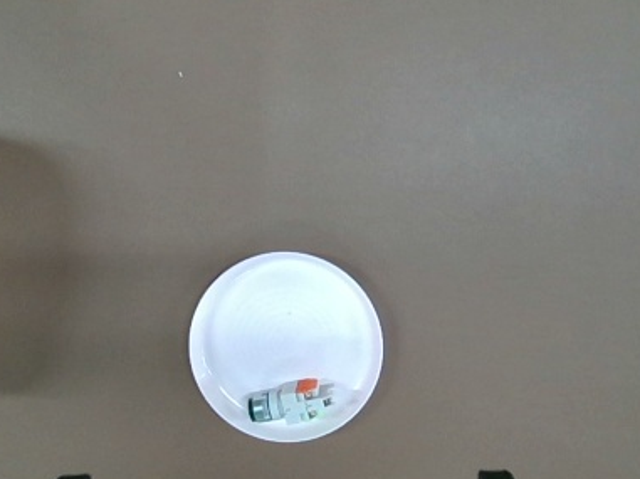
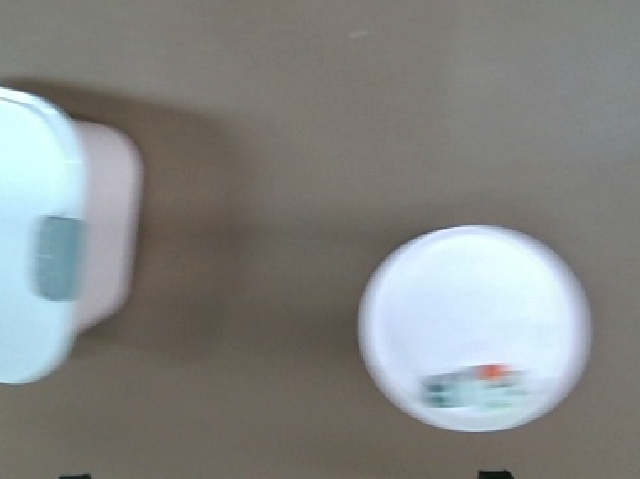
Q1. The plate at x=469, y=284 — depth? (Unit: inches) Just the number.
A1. 22.4

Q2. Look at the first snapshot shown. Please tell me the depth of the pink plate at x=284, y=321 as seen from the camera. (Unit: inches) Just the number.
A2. 24.6

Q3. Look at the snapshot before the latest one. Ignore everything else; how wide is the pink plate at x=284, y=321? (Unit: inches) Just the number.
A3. 7.3

